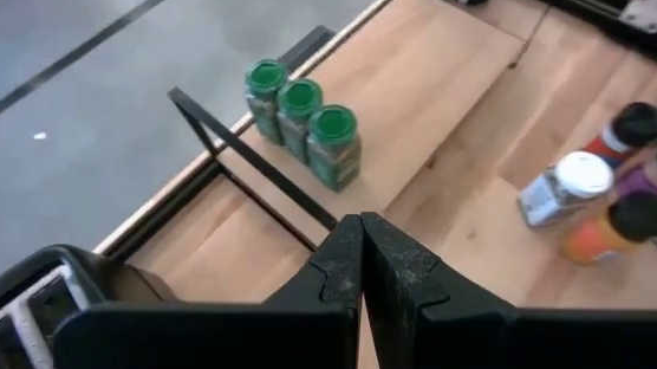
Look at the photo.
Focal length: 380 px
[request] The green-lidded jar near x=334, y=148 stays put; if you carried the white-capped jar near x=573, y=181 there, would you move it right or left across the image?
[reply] left
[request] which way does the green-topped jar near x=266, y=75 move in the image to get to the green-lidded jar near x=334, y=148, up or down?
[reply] down
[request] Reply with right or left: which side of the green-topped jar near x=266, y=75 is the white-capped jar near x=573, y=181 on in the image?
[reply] right
